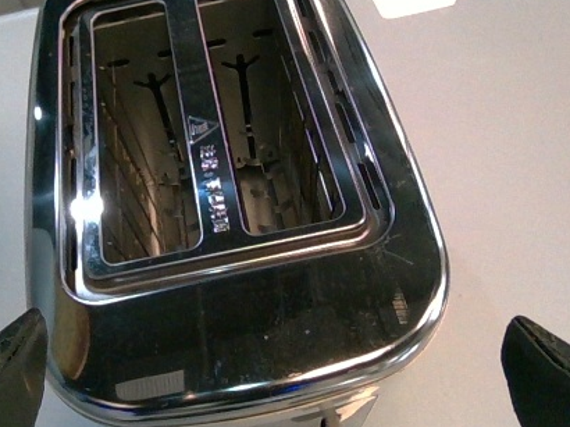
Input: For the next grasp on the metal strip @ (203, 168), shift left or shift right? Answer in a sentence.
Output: To reach the metal strip @ (203, 168), the hand has to go left.
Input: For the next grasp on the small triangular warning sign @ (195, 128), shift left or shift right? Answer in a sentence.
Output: To reach the small triangular warning sign @ (195, 128), the hand has to go left.
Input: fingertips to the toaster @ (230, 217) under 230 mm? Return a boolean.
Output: true
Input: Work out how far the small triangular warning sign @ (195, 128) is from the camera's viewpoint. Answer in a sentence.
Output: The small triangular warning sign @ (195, 128) has a depth from the camera of 227 mm.
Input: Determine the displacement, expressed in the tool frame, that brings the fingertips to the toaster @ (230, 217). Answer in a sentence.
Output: The fingertips will meet the toaster @ (230, 217) after a gripper-frame move of 7 mm left, 34 mm down and 97 mm forward.
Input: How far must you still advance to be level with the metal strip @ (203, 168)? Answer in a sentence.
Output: Depth-wise, along the approach, the metal strip @ (203, 168) lies in front of the fingers by 118 mm.
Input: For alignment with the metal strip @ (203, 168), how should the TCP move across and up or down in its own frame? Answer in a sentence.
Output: Aligning the claw with the metal strip @ (203, 168) in the tool frame takes 18 mm left and 25 mm down.
